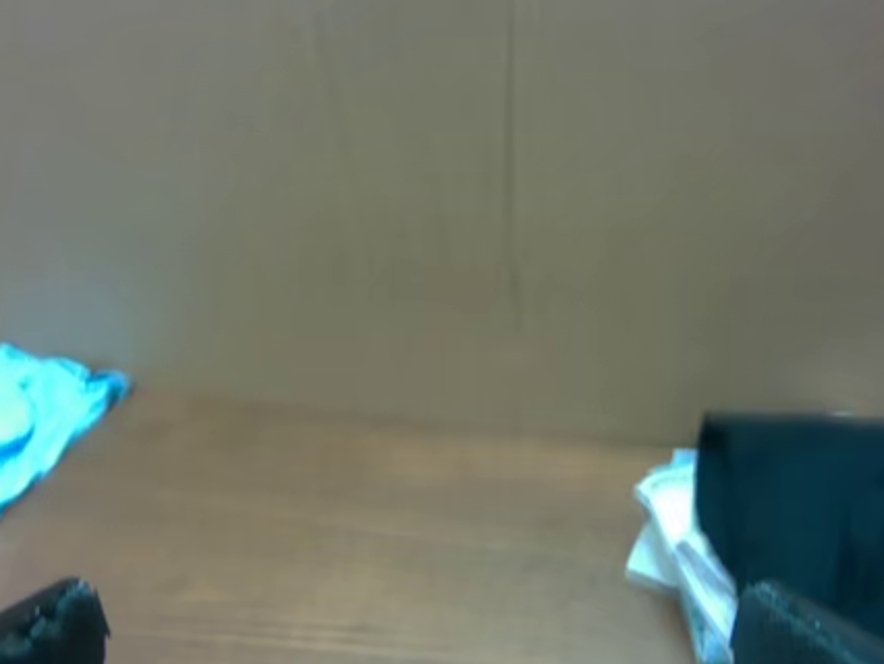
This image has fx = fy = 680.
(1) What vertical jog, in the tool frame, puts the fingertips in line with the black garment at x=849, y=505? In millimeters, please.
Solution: 169 mm down
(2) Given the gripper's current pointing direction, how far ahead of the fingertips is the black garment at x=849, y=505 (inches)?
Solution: approximately 10.3 in
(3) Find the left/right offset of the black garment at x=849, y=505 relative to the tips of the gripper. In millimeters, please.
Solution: 258 mm to the right
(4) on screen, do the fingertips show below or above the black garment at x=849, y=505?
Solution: below
